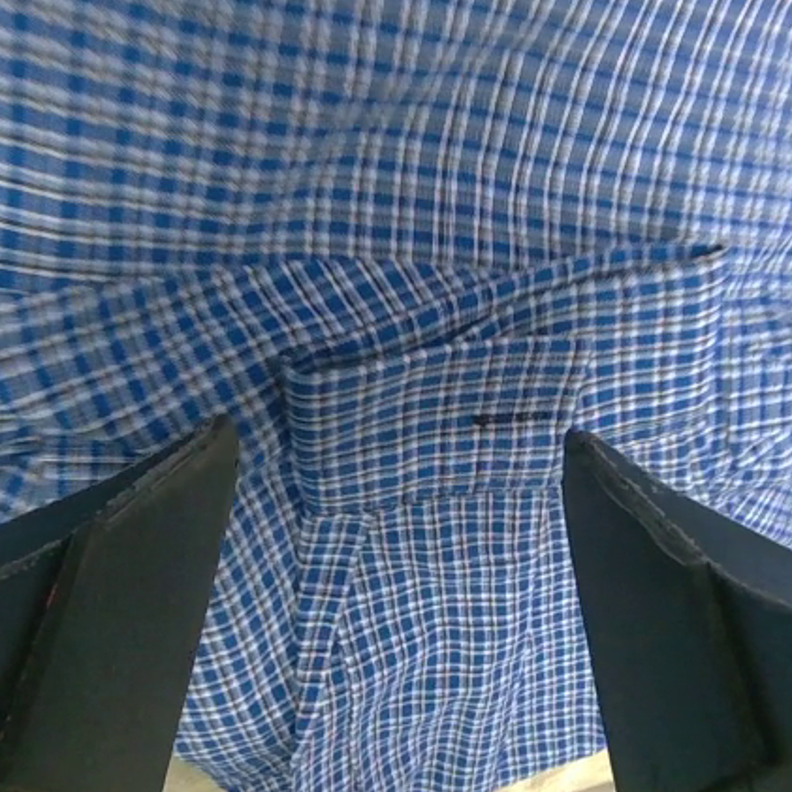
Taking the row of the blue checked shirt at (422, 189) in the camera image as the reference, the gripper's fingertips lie below it.
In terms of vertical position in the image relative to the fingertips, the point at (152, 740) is further down.
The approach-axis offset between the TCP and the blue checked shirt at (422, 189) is 5.1 centimetres.
